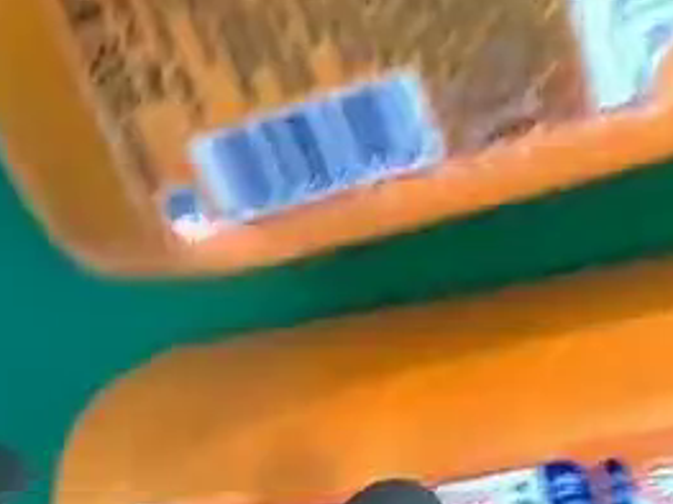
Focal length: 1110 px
Operator: From this vantage point, how far off is point [98, 443]?
Robot: 9.1 in
Operator: nearer the camera? point [648, 433] or point [287, 285]
Robot: Point [648, 433]
Operator: What's the spatial distance between point [456, 392] and point [474, 349]?
Robot: 0.4 in
Operator: camera to point [502, 446] distance pls
Robot: 8.3 in
Operator: How far is point [474, 349] from where the picture was taken?
Robot: 8.6 in
